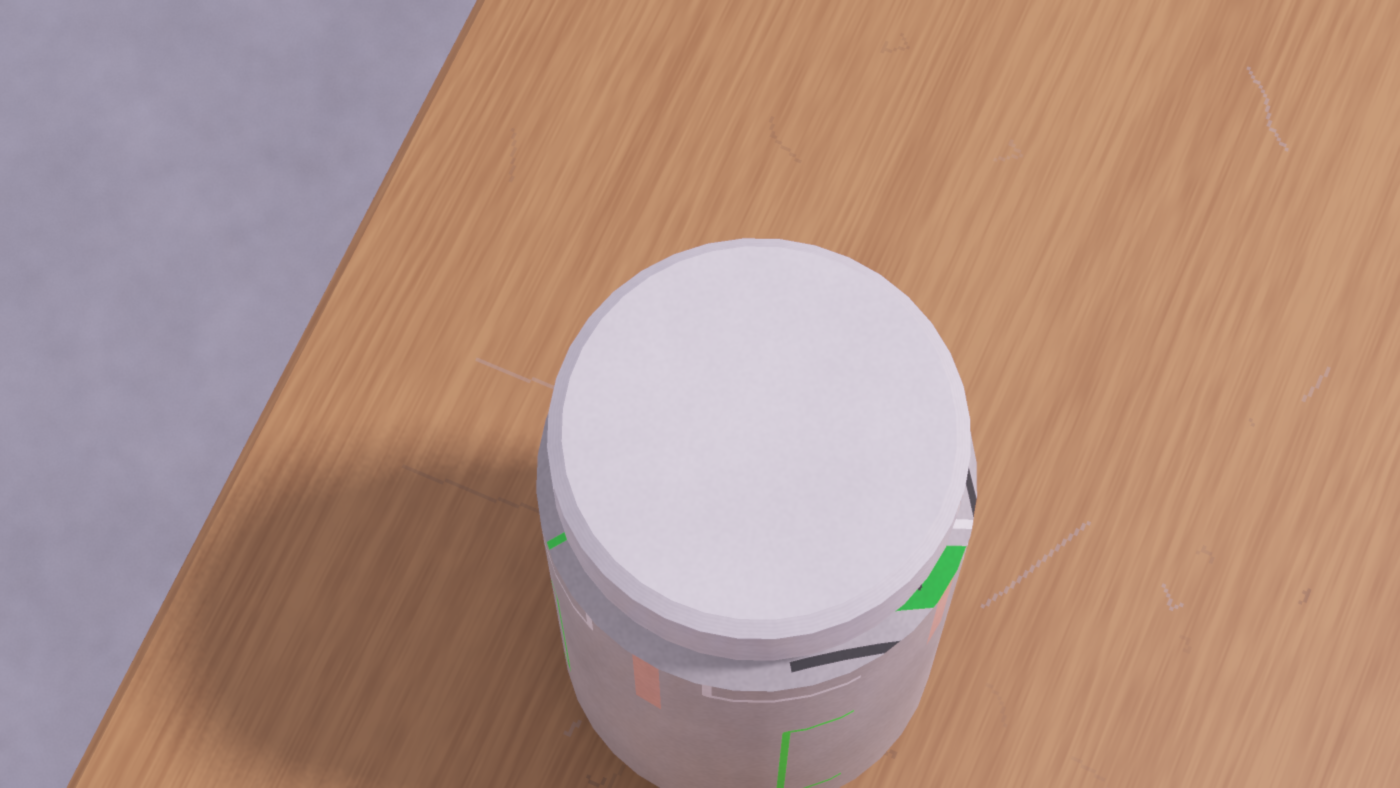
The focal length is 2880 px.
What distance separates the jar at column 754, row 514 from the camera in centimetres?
37 cm
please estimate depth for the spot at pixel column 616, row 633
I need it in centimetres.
39 cm
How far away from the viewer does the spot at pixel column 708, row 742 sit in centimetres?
42 cm
